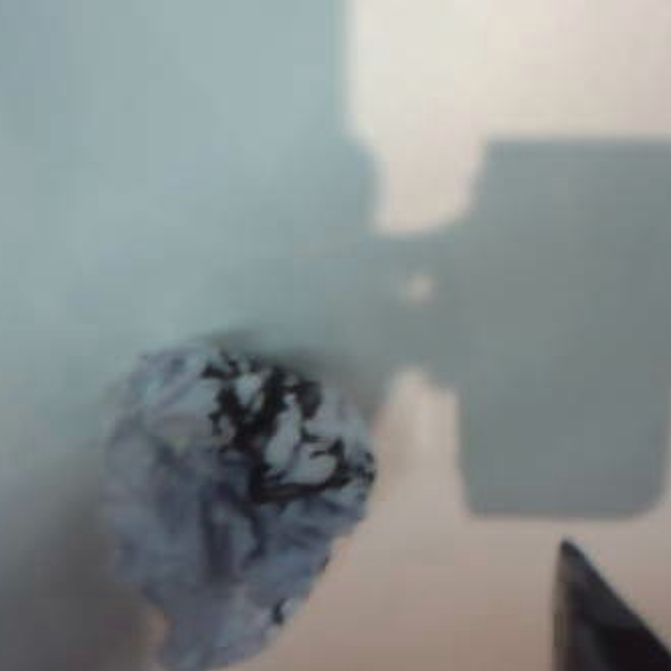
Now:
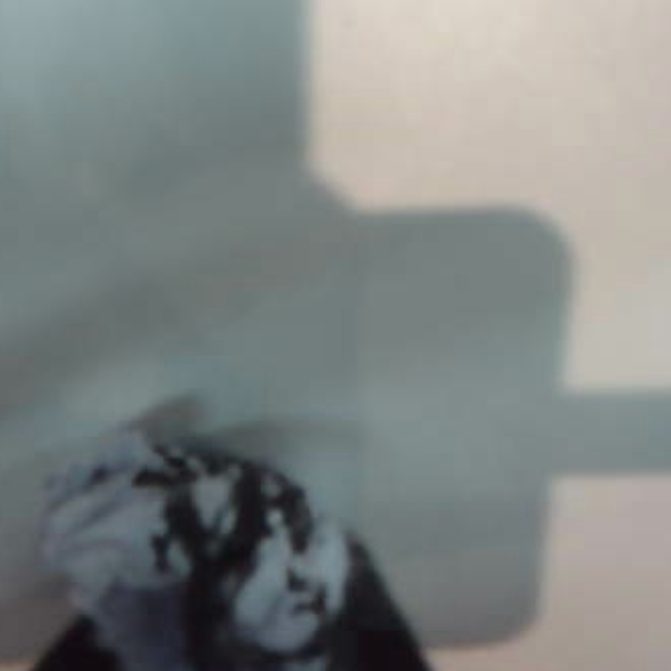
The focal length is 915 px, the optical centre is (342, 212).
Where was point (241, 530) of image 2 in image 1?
[267, 407]
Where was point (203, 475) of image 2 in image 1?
[245, 373]
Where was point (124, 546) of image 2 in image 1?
[193, 418]
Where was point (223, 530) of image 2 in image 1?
[255, 408]
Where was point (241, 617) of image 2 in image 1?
[268, 460]
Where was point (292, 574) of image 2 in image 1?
[304, 432]
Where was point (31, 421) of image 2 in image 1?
[130, 365]
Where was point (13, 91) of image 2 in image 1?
[106, 123]
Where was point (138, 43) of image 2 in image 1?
[183, 83]
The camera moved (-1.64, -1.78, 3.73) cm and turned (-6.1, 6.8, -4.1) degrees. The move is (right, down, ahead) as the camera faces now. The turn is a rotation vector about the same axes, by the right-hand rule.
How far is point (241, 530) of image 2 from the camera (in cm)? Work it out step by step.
Match in image 1: (267, 407)
Lens distortion: small
Corrected for the turn = (267, 407) rotated by (6.1, -6.8, 4.1) degrees = (148, 300)
Disparity in y = 300 − 530 = -230 px
Pixels from centre = 300 − 212 = 88 px
Depth = (focal length × move down − pixels from centre × move ahead) / disparity = (915 × (-1.78) − 88 × 3.73) / (-230) = (-1628.7 − 328.24) / (-230) = -1956.94 / (-230) = 8.5 cm
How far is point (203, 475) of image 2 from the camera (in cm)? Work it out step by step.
Match in image 1: (245, 373)
Lens distortion: small
Corrected for the turn = (245, 373) rotated by (6.1, -6.8, 4.1) degrees = (127, 265)
Disparity in y = 265 − 475 = -210 px
Pixels from centre = 265 − 212 = 53 px
Depth = (focal length × move down − pixels from centre × move ahead) / disparity = (915 × (-1.78) − 53 × 3.73) / (-210) = (-1628.7 − 197.69) / (-210) = -1826.39 / (-210) = 8.7 cm
